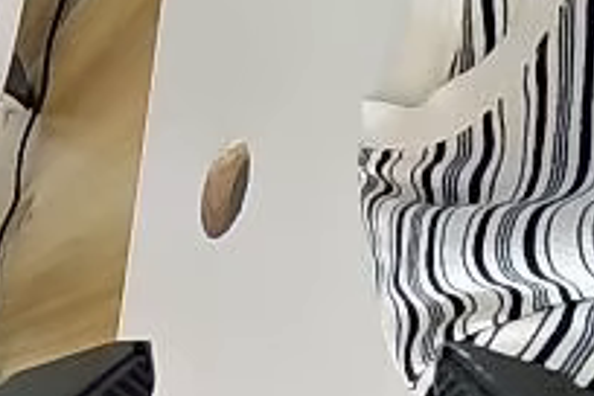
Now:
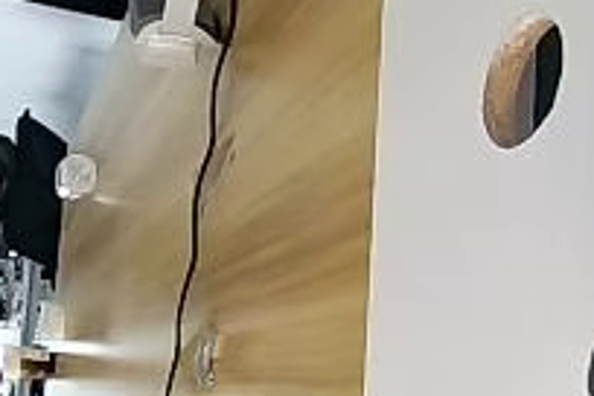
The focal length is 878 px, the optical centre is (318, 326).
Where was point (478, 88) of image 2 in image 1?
[200, 189]
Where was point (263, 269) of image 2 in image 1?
[44, 321]
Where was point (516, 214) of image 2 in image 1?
[215, 292]
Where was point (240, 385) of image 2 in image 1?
out of view
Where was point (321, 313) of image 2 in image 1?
hidden
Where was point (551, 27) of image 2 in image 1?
[248, 150]
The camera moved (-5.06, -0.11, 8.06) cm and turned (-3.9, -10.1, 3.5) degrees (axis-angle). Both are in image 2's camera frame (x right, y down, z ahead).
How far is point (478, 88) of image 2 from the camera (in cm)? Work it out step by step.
Match in image 1: (200, 189)
Lens distortion: small
Without the rotation = (200, 189) rotated by (3.9, 10.1, -3.5) degrees = (345, 131)
Shift in x = 345 - 478 = -133 px
Pixels from centre = 345 - 318 = 27 px
Depth = (focal length * move right - pixels from centre * move ahead) / shift = (878 * (-5.06) - 27 * 8.06) / (-133) = (-4442.68 - 217.62) / (-133) = -4660.3 / (-133) = 35.0 cm
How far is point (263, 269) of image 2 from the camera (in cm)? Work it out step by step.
Match in image 1: (44, 321)
Lens distortion: small
Without the rotation = (44, 321) rotated by (3.9, 10.1, -3.5) degrees = (205, 274)
Shift in x = 205 - 263 = -58 px
Pixels from centre = 205 - 318 = -113 px
Depth = (focal length * move right - pixels from centre * move ahead) / shift = (878 * (-5.06) - (-113) * 8.06) / (-58) = (-4442.68 - (-910.78)) / (-58) = -3531.9 / (-58) = 60.9 cm
